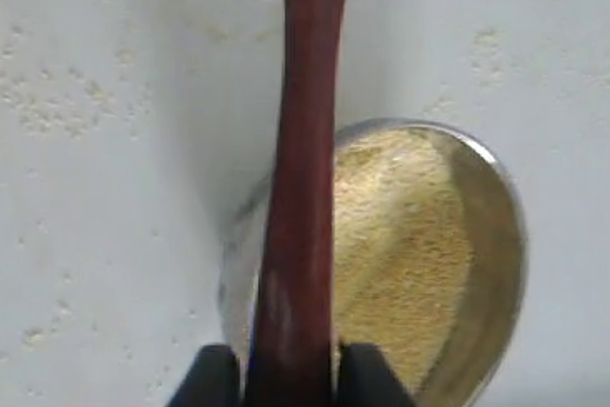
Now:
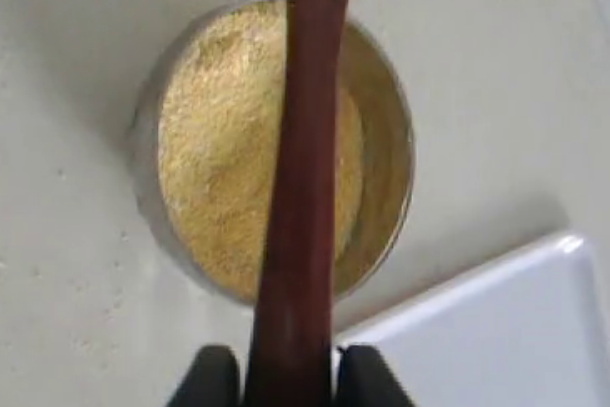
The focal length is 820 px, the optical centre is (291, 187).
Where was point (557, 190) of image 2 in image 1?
out of view
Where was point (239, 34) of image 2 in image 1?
[380, 150]
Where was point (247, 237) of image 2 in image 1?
hidden
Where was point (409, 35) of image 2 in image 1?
[542, 188]
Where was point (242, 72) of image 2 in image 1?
[370, 190]
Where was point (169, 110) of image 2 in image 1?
hidden
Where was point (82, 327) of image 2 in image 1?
[123, 397]
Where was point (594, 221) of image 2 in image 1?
out of view
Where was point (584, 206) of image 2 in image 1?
out of view
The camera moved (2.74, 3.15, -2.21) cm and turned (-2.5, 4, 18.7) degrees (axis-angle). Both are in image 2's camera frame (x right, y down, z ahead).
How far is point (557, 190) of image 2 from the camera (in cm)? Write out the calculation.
Same point in image 1: out of view, so can't triangulate
Estimated depth ≈ 57.1 cm
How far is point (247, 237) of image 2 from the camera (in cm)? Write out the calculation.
Same point in image 1: hidden, so can't triangulate
Estimated depth ≈ 35.3 cm
